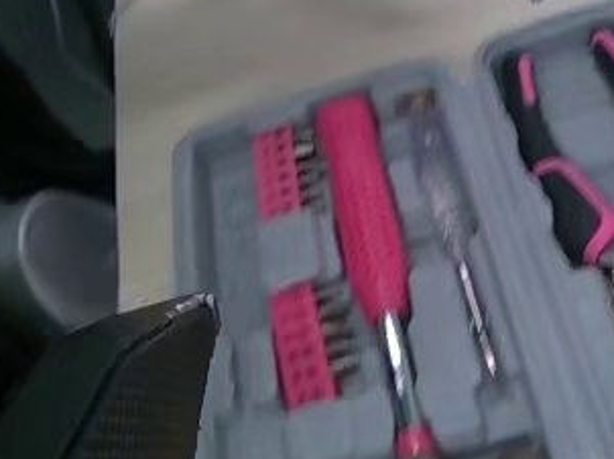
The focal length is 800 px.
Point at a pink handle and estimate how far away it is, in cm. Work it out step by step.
Location: (371, 232)
Edges: (336, 216), (393, 203)
Span in pixels = sqrt((393 - 336)^2 + (216 - 203)^2) = 58 px
Physical span: about 2.2 cm
Distance = focal length * physical span / span in pixels = 800 * 2.2 / 58 = 30.3 cm
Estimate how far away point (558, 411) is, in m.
0.243
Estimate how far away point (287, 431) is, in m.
0.258
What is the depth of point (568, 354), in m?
0.251
